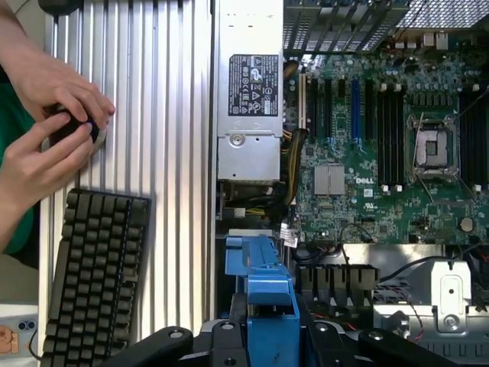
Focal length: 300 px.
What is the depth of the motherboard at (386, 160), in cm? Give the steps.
Physical span ~ 28.7 cm
Endpoints: (386, 50), (386, 242)
Apparent span = 242 - 50 = 192 px
Distance from the camera = focal length * physical span / apparent span = 300 * 28.7 / 192 = 44.8 cm
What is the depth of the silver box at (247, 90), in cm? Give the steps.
Physical span ~ 6.8 cm
Endpoints: (215, 90), (282, 91)
Apparent span = sqrt((282 - 215)**2 + (91 - 90)**2) = 67 px
Distance from the camera = focal length * physical span / apparent span = 300 * 6.8 / 67 = 30.4 cm
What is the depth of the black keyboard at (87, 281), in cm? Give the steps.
Physical span ~ 11.6 cm
Endpoints: (55, 276), (135, 289)
Apparent span = sqrt((135 - 55)**2 + (289 - 276)**2) = 81 px
Distance from the camera = focal length * physical span / apparent span = 300 * 11.6 / 81 = 43.0 cm
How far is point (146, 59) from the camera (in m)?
0.476
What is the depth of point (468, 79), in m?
0.444
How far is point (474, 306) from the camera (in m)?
0.357
